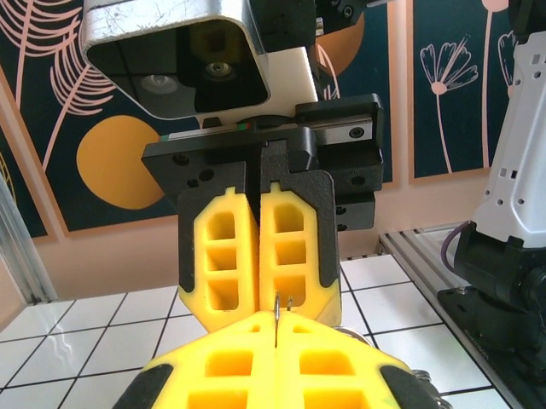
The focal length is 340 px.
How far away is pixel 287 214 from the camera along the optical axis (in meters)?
0.12

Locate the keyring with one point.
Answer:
(277, 311)

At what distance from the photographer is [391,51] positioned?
1.918 feet

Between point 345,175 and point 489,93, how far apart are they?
2.052 ft

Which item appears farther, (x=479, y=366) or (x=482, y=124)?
(x=482, y=124)

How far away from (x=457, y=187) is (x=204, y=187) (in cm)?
67.8

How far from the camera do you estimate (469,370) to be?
0.38 metres

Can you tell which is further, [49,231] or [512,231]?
[49,231]

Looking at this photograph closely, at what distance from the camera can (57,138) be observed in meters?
0.61

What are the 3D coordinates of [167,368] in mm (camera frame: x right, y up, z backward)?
(-20, -31, -63)

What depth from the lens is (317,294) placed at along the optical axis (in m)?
0.11

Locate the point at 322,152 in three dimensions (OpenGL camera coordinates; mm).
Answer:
(23, 24, -153)

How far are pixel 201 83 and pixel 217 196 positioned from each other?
0.04 meters

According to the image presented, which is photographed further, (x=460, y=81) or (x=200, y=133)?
(x=460, y=81)

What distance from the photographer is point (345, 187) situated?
0.508ft

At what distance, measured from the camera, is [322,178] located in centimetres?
11.8

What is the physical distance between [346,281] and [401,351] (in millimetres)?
164

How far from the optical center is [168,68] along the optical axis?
0.317 feet
